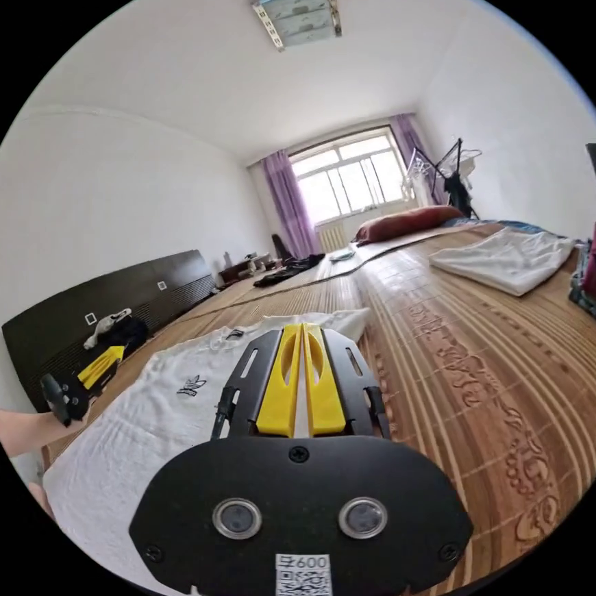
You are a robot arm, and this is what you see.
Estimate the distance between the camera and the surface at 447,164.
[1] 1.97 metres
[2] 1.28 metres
1

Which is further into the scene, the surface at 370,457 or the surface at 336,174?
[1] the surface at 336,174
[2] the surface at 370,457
1

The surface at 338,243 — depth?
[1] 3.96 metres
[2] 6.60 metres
1

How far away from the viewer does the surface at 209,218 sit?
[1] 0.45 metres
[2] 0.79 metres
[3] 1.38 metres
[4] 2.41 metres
4

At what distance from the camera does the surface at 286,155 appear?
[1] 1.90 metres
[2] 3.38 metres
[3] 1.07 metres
2

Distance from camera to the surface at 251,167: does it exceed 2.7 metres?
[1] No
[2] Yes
2

